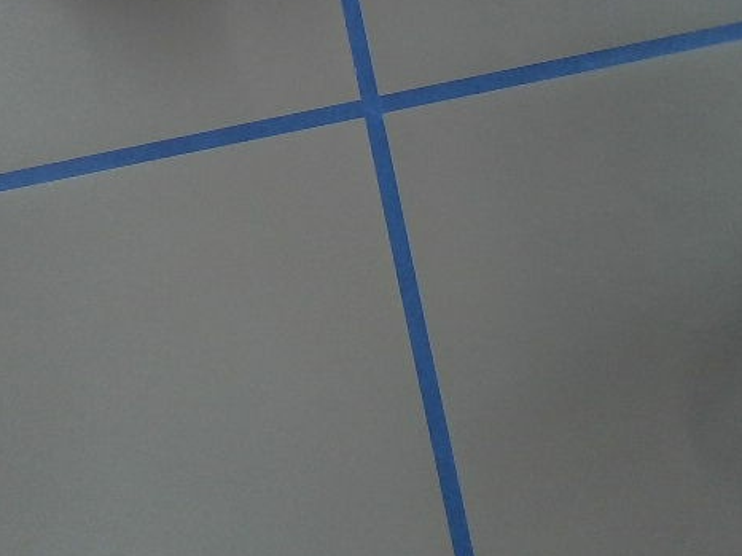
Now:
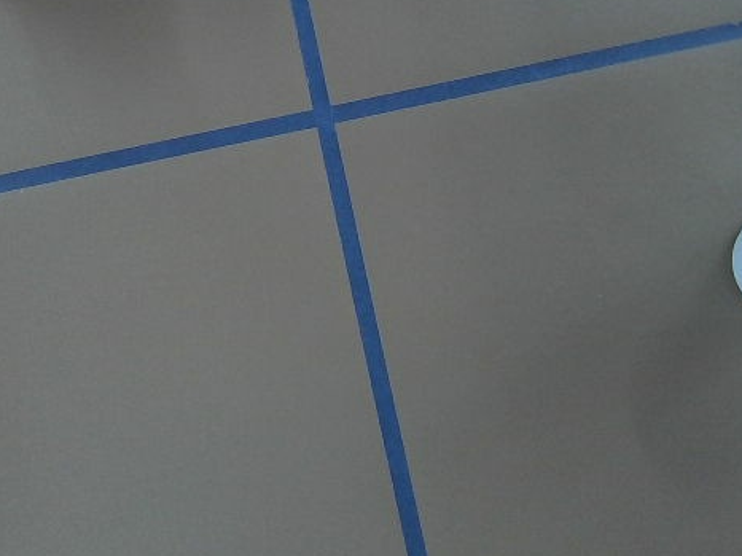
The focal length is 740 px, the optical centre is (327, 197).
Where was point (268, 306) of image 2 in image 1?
[315, 295]
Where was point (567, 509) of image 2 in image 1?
[615, 503]
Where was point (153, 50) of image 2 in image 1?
[203, 40]
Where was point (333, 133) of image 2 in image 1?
[381, 123]
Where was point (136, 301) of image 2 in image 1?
[185, 288]
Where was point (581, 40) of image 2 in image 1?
[635, 30]
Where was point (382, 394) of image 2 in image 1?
[429, 384]
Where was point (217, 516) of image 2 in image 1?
[263, 502]
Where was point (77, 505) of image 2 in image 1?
[127, 487]
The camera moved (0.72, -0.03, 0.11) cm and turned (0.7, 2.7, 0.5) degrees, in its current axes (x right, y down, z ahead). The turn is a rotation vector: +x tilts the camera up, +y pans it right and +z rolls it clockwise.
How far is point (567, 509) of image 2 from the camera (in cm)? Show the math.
In image 1: (615, 503)
Lens distortion: small
Without the rotation = (615, 503) rotated by (-0.7, -2.7, -0.5) degrees = (580, 506)
Parallax in x = 580 - 567 = 13 px
Pixels from centre = 580 - 327 = 253 px
Depth = (focal length × move right - pixels from centre × move ahead) / parallax = (740 × 0.72 - 253 × 0.11) / 13 = (532.8 - 27.83) / 13 = 504.97 / 13 = 38.8 cm
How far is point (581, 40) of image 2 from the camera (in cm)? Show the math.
In image 1: (635, 30)
Lens distortion: small
Without the rotation = (635, 30) rotated by (-0.7, -2.7, -0.5) degrees = (593, 40)
Parallax in x = 593 - 581 = 12 px
Pixels from centre = 593 - 327 = 266 px
Depth = (focal length × move right - pixels from centre × move ahead) / parallax = (740 × 0.72 - 266 × 0.11) / 12 = (532.8 - 29.26) / 12 = 503.54 / 12 = 42.0 cm
